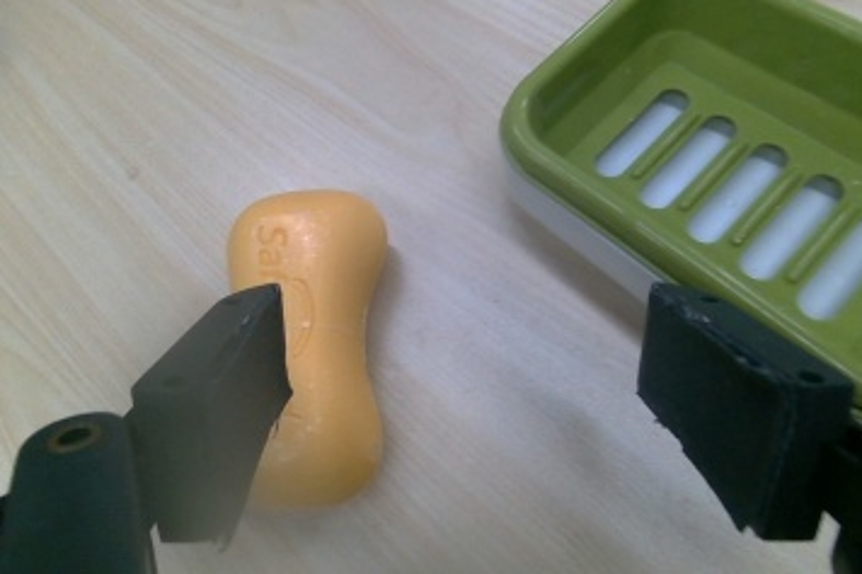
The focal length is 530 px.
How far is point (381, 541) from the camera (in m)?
0.146
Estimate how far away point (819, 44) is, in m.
0.149
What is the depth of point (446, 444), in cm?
15.3
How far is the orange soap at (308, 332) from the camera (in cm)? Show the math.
Physical size ≈ 8.6 cm
Edge pixels: (308, 192), (308, 504)
Size in the image = 504 − 192 = 312 px
Distance from the camera = focal length × physical size / size in the image = 530 × 8.6 / 312 = 14.6 cm
